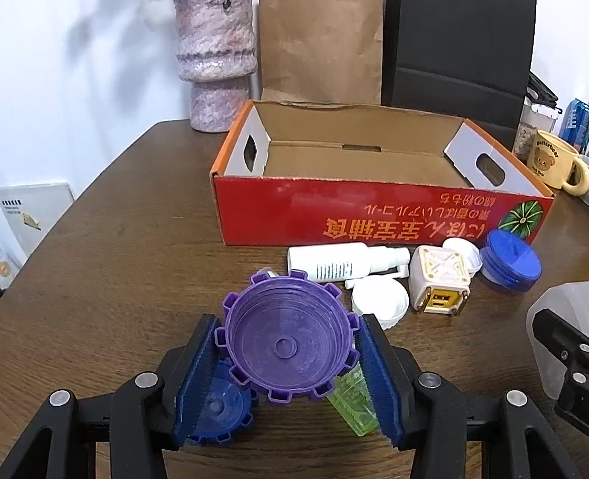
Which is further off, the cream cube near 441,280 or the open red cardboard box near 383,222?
The open red cardboard box.

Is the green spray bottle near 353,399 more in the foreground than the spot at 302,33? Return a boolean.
True

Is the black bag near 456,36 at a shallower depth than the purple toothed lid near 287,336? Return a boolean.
False

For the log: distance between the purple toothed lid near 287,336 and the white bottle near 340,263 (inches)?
4.7 inches.

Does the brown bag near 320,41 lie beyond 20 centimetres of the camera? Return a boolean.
True

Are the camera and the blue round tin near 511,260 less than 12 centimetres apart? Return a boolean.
False

